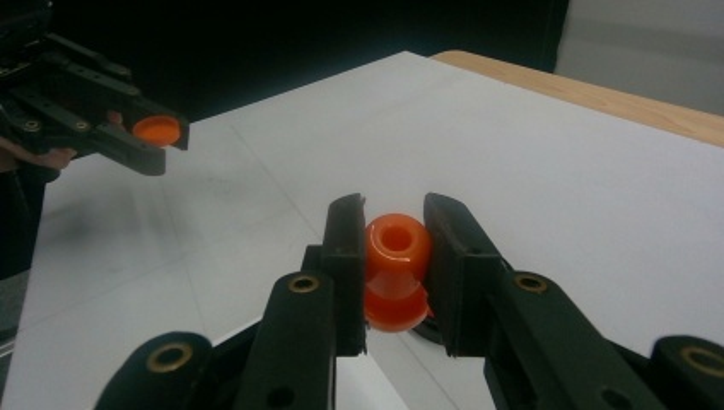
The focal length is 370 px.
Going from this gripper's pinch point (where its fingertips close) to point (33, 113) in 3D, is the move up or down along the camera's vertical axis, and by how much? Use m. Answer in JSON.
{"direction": "up", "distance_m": 0.060}

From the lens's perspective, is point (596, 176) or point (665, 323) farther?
point (596, 176)

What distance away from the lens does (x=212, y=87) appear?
0.561 metres

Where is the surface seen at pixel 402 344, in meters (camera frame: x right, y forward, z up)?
(0.022, 0.197, -0.074)

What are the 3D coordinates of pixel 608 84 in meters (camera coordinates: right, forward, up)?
(1.009, 1.503, 0.490)

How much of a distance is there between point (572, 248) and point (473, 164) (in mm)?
112

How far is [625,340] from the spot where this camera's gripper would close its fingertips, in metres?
0.153

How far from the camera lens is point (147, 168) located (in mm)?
228

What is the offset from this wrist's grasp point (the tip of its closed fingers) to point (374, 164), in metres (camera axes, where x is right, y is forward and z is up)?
(0.003, 0.226, 0.043)

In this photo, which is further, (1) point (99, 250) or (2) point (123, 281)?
(1) point (99, 250)

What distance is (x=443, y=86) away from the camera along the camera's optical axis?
18.04 inches

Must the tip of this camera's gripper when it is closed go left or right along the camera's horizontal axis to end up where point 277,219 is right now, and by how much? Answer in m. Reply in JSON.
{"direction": "left", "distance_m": 0.075}

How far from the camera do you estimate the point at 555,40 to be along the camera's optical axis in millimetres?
1532

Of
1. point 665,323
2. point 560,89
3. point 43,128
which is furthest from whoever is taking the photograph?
point 560,89

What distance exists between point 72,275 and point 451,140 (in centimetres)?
33.1

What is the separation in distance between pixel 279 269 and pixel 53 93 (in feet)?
0.611

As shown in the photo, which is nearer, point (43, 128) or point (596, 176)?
point (43, 128)

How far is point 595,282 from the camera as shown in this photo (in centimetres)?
21.0

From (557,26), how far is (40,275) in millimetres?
1776

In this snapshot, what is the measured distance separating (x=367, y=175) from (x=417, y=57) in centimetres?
30.5

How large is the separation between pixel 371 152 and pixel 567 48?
161.5 centimetres

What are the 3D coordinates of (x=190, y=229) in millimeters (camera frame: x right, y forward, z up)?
(-138, 299, -20)

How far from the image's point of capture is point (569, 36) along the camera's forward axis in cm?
153.8

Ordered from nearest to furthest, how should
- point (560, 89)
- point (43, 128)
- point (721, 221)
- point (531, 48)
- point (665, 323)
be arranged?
point (665, 323) < point (43, 128) < point (721, 221) < point (560, 89) < point (531, 48)

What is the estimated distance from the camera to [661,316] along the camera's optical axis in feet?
0.619

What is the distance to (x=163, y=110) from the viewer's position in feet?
0.809

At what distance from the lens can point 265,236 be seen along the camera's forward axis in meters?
0.281
